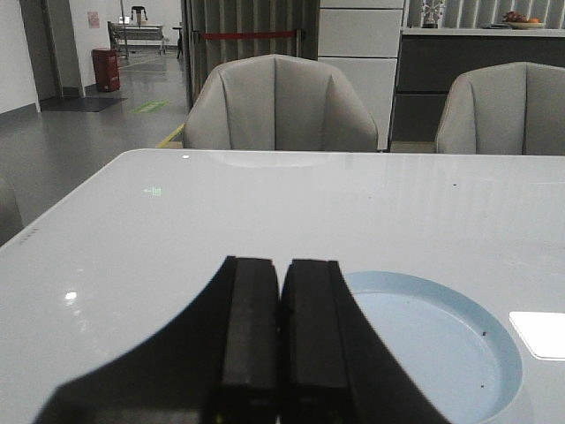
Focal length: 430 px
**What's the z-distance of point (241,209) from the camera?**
Roughly 62.5 centimeters.

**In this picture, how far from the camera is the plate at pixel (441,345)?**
Roughly 37.1 centimeters.

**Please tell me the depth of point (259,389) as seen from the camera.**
Roughly 7.0 centimeters.

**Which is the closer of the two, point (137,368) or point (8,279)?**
Point (137,368).

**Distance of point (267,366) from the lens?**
Roughly 7.5 centimeters.

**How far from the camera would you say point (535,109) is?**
Roughly 105.3 centimeters.

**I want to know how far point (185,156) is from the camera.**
Roughly 85.7 centimeters.

